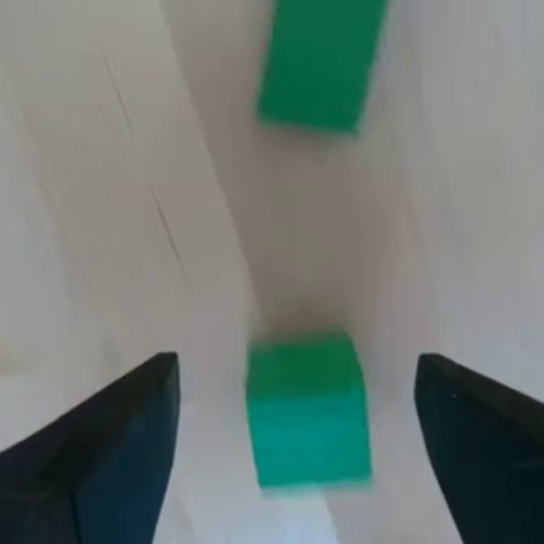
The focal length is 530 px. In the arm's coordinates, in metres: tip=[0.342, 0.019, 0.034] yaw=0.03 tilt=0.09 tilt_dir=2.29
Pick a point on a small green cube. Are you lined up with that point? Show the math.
Small green cube: pixel (306, 410)
Where the gripper would land: (289, 305)
Gap right in the picture ≈ 0.004 m
Gap up in the picture ≈ -0.014 m
Picture right, in the arm's axes = (cos(yaw), sin(yaw)) = (cos(0.03), sin(0.03)) = (1.000, 0.030)
Picture up, in the arm's axes = (-sin(yaw), cos(yaw)) = (-0.030, 1.000)
Move = gap right · picture right + gap up · picture up = 0.004 · (1.000, 0.030) + (-0.014) · (-0.030, 1.000) = (0.004, -0.014) m
Target = tip + move = (0.342, 0.019) + (0.004, -0.014) = (0.346, 0.005) m
Length of the move = √(0.004² + (-0.014)²) = 0.015 m
Lined up (within 0.02 m)? 0.015 < 0.02, so yes
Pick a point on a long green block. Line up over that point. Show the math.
Long green block: pixel (320, 64)
Where the gripper would land: (289, 305)
Gap right in the picture ≈ 0.006 m
Gap up in the picture ≈ 0.064 m
Picture right, in the arm's axes = (cos(yaw), sin(yaw)) = (cos(0.03), sin(0.03)) = (1.000, 0.030)
Picture up, in the arm's axes = (-sin(yaw), cos(yaw)) = (-0.030, 1.000)
Move = gap right · picture right + gap up · picture up = 0.006 · (1.000, 0.030) + 0.064 · (-0.030, 1.000) = (0.004, 0.064) m
Target = tip + move = (0.342, 0.019) + (0.004, 0.064) = (0.346, 0.083) m
Length of the move = √(0.004² + 0.064²) = 0.064 m
Lined up before the move (within 0.02 m)? 0.064 ≥ 0.02, so no
